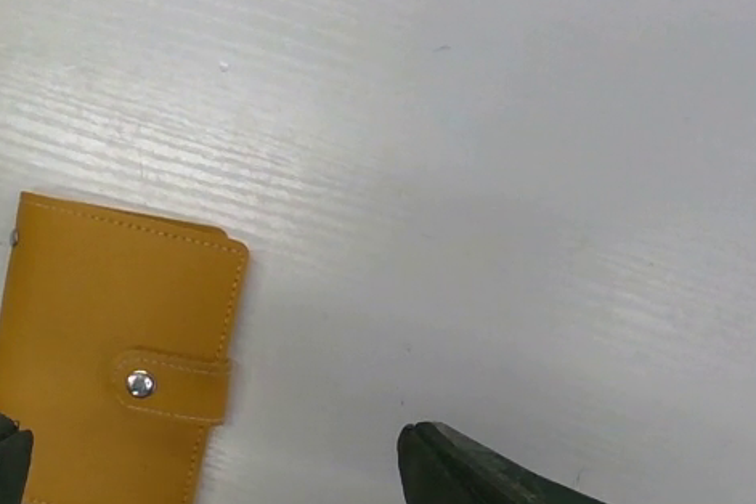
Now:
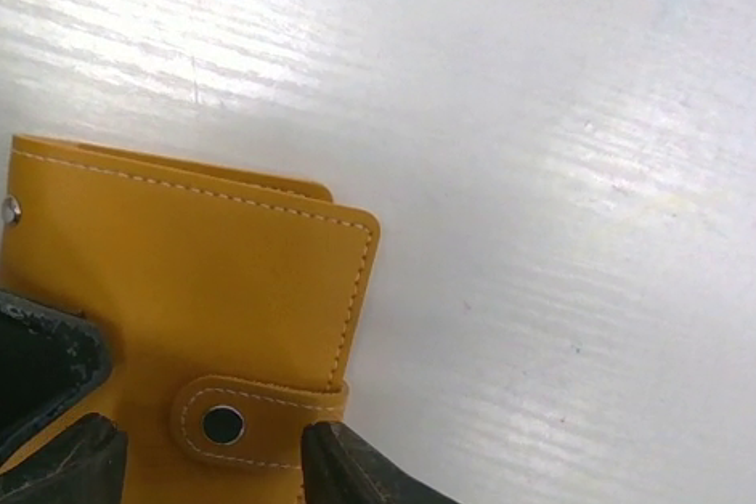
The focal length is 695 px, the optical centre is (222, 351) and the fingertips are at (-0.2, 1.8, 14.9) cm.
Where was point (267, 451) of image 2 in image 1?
[171, 405]
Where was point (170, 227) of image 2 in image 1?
[117, 251]
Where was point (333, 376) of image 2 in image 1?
[218, 352]
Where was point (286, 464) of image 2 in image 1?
[184, 415]
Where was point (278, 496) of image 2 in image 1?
[180, 441]
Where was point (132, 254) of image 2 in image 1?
[90, 267]
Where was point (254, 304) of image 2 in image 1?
[166, 301]
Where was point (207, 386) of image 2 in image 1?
[131, 356]
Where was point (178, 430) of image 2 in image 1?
[109, 388]
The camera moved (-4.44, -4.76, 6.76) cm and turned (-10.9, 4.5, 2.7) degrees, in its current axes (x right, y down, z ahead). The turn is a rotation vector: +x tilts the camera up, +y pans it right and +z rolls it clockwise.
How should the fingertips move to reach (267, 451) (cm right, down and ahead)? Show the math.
Match in image 1: (171, 405)
Lens distortion: small
With the camera's turn undone = (171, 405) rotated by (10.9, -4.5, -2.7) degrees = (115, 276)
Disparity in y = 276 - 451 = -175 px
Pixels from centre = 276 - 351 = -75 px
Depth = (focal length · move down - pixels from centre · move ahead) / disparity = (695 · (-4.76) - (-75) · 6.76) / (-175) = (-3308.2 - (-507)) / (-175) = -2801.2 / (-175) = 16.0 cm
Right of the camera = (x - centre x) · depth / focal length = (267 - 222) · 16.0 / 695 = 1.0 cm
Down from the camera = (y - centre y) · depth / focal length = (451 - 351) · 16.0 / 695 = 2.3 cm
Offset = (right, down, depth) - fingertips = (1.0, 2.3, 16.0) - (-0.2, 1.8, 14.9) = (1.2, 0.5, 1.1) cm
Would closing now pinch that exact spot? maybe
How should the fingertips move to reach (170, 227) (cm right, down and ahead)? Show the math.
Match in image 1: (117, 251)
Lens distortion: small
With the camera's turn undone = (117, 251) rotated by (10.9, -4.5, -2.7) degrees = (46, 115)
Disparity in x = 46 - 170 = -124 px
Pixels from centre = 46 - 222 = -176 px
Depth = (focal length · move right - pixels from centre · move ahead) / disparity = (695 · (-4.44) - (-176) · 6.76) / (-124) = (-3085.8 - (-1189.76)) / (-124) = -1896.04 / (-124) = 15.3 cm
Right of the camera = (x - centre x) · depth / focal length = (170 - 222) · 15.3 / 695 = -1.1 cm
Down from the camera = (y - centre y) · depth / focal length = (227 - 351) · 15.3 / 695 = -2.7 cm
Offset = (right, down, depth) - fingertips = (-1.1, -2.7, 15.3) - (-0.2, 1.8, 14.9) = (-0.9, -4.5, 0.4) cm
Would closing now pinch that exact spot? no
